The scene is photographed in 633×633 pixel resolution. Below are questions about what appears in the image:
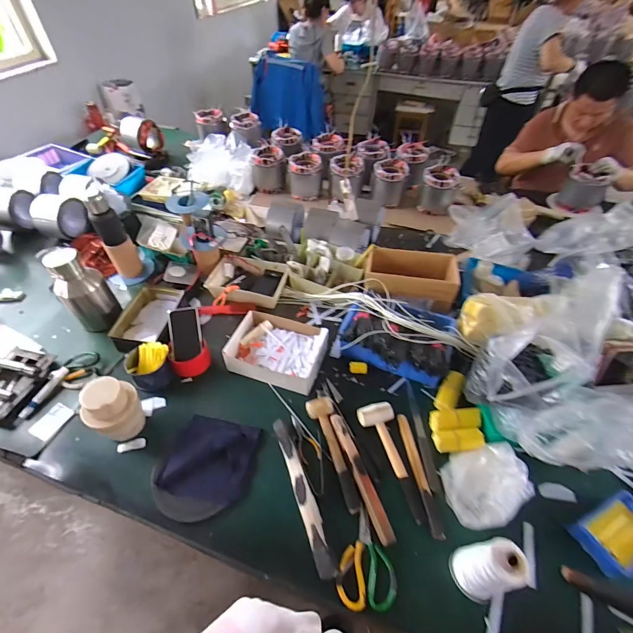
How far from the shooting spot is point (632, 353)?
3.002 ft

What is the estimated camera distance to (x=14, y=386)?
884mm

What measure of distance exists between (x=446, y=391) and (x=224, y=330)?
70.1cm

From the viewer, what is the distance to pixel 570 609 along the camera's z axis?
629mm

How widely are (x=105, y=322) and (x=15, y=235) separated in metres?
0.789

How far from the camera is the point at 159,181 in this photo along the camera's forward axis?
1.548 m

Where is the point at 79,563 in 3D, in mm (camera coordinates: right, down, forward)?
(-890, 928, 1275)

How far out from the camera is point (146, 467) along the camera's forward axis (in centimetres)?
77.1

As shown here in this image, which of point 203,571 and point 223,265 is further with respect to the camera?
point 203,571

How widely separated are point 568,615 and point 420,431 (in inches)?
15.71

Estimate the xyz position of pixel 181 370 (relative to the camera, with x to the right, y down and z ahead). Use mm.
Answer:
(-363, 147, 914)

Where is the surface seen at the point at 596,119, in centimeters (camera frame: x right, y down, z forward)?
(131.9, -92.9, 159.6)

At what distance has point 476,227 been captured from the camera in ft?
4.322

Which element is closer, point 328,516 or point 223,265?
point 328,516

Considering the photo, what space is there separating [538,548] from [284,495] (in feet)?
1.731

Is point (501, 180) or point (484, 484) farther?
point (501, 180)

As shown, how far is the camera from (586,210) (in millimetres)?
1581

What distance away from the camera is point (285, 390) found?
0.894 metres

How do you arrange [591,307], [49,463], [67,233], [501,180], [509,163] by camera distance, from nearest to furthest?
[49,463], [591,307], [67,233], [509,163], [501,180]

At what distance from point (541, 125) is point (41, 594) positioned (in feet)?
9.987

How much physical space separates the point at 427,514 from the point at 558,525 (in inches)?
11.44

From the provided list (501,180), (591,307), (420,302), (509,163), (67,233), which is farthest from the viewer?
(501,180)

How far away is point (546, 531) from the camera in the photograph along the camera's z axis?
70.1cm
